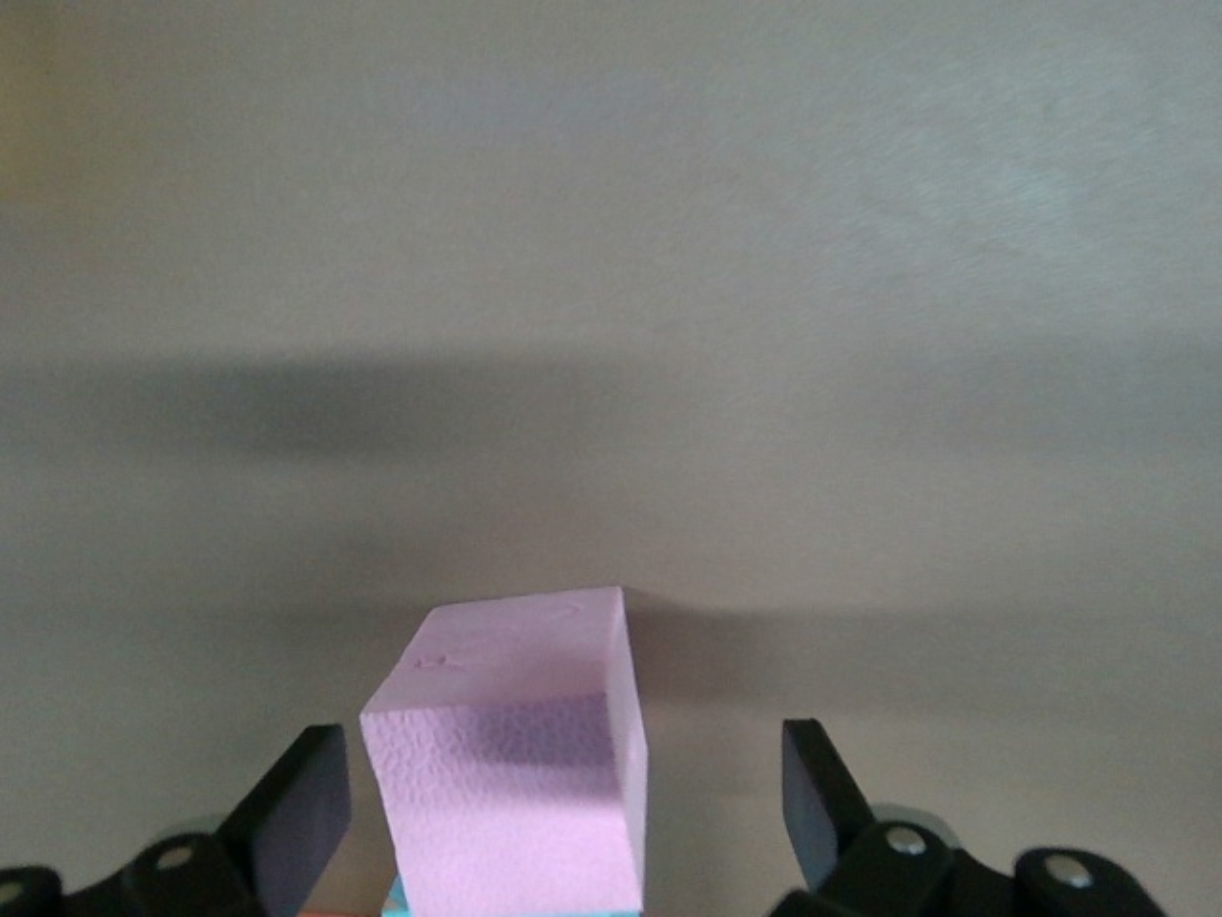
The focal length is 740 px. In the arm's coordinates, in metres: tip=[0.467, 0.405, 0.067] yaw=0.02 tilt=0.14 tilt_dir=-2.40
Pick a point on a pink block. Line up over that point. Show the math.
Pink block: pixel (516, 755)
Going straight down, the gripper lands at: (569, 720)
Offset right in the picture: about -0.012 m
Offset up in the picture: about -0.010 m
Picture right, in the arm's axes = (cos(yaw), sin(yaw)) = (cos(0.02), sin(0.02)) = (1.000, 0.020)
Picture up, in the arm's axes = (-sin(yaw), cos(yaw)) = (-0.020, 1.000)
Move = offset right * picture right + offset up * picture up = -0.012 * (1.000, 0.020) + (-0.010) * (-0.020, 1.000) = (-0.012, -0.010) m
New position = tip + move = (0.467, 0.405) + (-0.012, -0.010) = (0.455, 0.395) m
Length of the move = sqrt((-0.012)^2 + (-0.010)^2) = 0.016 m
Already lined up (within 0.02 m)? 0.016 < 0.02, so yes
